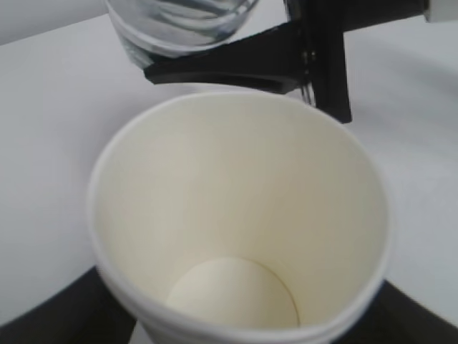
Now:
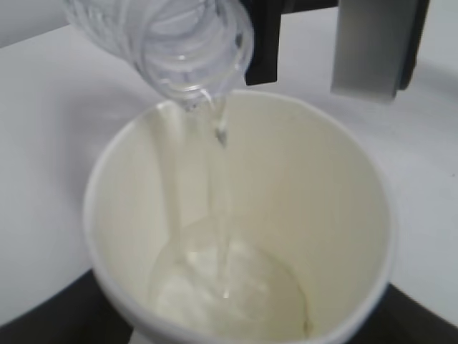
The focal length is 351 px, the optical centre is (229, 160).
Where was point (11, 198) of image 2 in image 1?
[35, 183]
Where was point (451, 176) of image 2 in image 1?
out of view
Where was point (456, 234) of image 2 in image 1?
out of view
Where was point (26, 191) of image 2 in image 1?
[50, 178]
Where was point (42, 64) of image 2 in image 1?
[69, 54]
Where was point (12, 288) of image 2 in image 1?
[34, 272]
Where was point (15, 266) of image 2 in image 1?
[37, 251]
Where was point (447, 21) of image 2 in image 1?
out of view
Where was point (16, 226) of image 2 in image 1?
[40, 211]
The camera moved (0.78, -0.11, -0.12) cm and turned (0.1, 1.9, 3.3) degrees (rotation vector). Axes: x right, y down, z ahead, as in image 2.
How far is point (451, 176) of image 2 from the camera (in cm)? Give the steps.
Match in image 1: out of view, so can't triangulate
Estimated depth ≈ 25.8 cm
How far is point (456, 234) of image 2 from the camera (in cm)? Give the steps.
Match in image 1: out of view, so can't triangulate
Estimated depth ≈ 22.0 cm
